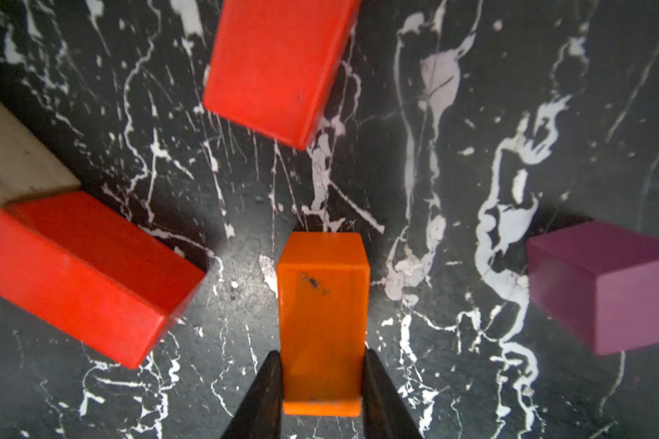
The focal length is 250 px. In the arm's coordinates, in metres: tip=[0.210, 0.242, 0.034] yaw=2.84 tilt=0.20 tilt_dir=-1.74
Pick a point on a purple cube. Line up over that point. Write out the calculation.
Purple cube: pixel (611, 287)
Where the gripper would land: (339, 363)
Offset right in the image ≈ 0.085 m
Offset up in the image ≈ 0.035 m
Image right, in the arm's axes = (cos(yaw), sin(yaw)) = (cos(2.84), sin(2.84)) = (-0.955, 0.297)
Image up, in the arm's axes = (-sin(yaw), cos(yaw)) = (-0.297, -0.955)
Move = offset right × image right + offset up × image up = 0.085 × (-0.955, 0.297) + 0.035 × (-0.297, -0.955) = (-0.092, -0.008) m
Goal = tip + move = (0.210, 0.242) + (-0.092, -0.008) = (0.118, 0.234) m
Distance to move = √((-0.092)² + (-0.008)²) = 0.092 m
Already lined up (within 0.02 m)? 0.092 ≥ 0.02, so no
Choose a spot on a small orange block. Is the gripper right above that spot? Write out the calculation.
Small orange block: pixel (321, 303)
Where the gripper would land: (339, 363)
Offset right in the image ≈ -0.007 m
Offset up in the image ≈ 0.028 m
Image right, in the arm's axes = (cos(yaw), sin(yaw)) = (cos(2.84), sin(2.84)) = (-0.955, 0.297)
Image up, in the arm's axes = (-sin(yaw), cos(yaw)) = (-0.297, -0.955)
Move = offset right × image right + offset up × image up = -0.007 × (-0.955, 0.297) + 0.028 × (-0.297, -0.955) = (-0.002, -0.029) m
Goal = tip + move = (0.210, 0.242) + (-0.002, -0.029) = (0.208, 0.213) m
Distance to move = √((-0.002)² + (-0.029)²) = 0.029 m
Lined up (within 0.02 m)? 0.029 ≥ 0.02, so no
